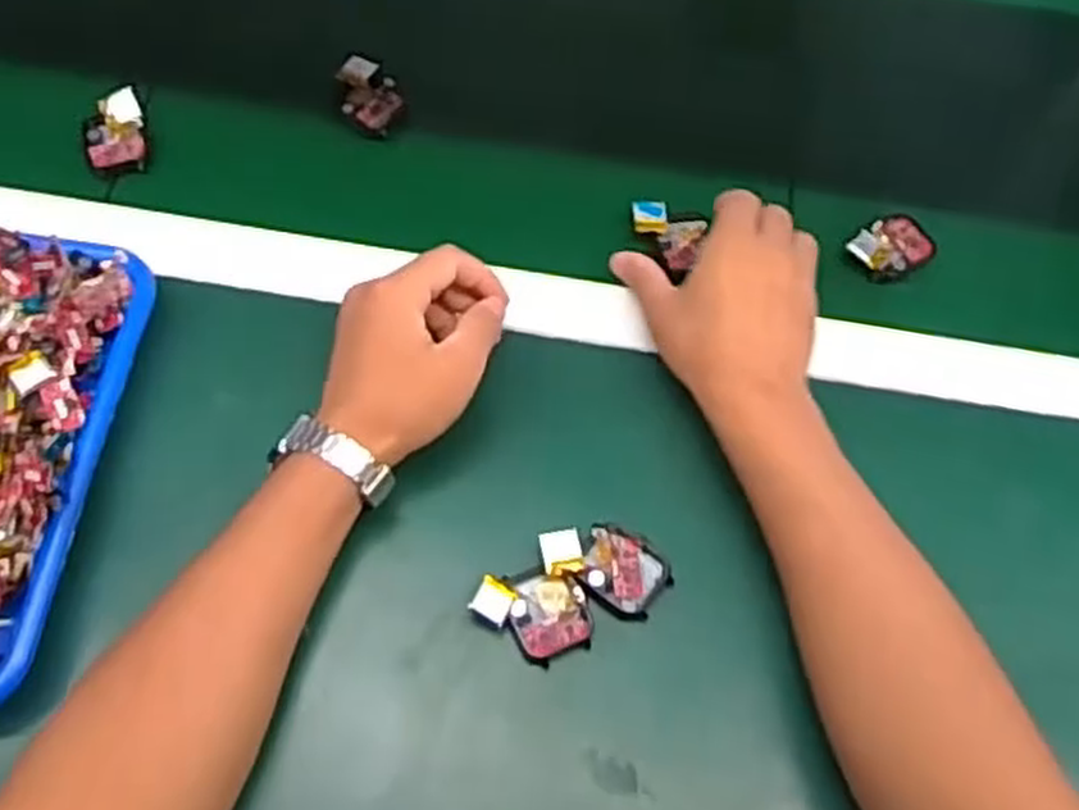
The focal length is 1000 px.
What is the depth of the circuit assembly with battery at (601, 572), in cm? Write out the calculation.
Opposite edges: (541, 533), (652, 603)
Physical size ≈ 6.6 cm
Size in pixels = sqrt((652 - 541)^2 + (603 - 533)^2) = 131 px
Distance = focal length * physical size / size in pixels = 1000 * 6.6 / 131 = 50.4 cm
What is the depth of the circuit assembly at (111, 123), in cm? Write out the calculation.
Opposite edges: (116, 88), (115, 172)
Physical size ≈ 5.1 cm
Size in pixels = sqrt((116 - 115)^2 + (172 - 88)^2) = 84 px
Distance = focal length * physical size / size in pixels = 1000 * 5.1 / 84 = 60.7 cm
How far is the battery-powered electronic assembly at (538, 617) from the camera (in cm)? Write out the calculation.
Opposite edges: (469, 612), (591, 612)
Physical size ≈ 6.0 cm
Size in pixels = 591 - 469 = 122 px
Distance = focal length * physical size / size in pixels = 1000 * 6.0 / 122 = 49.2 cm
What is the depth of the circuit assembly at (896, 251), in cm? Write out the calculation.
Opposite edges: (865, 271), (919, 223)
Physical size ≈ 4.4 cm
Size in pixels = sqrt((919 - 865)^2 + (271 - 223)^2) = 72 px
Distance = focal length * physical size / size in pixels = 1000 * 4.4 / 72 = 61.1 cm
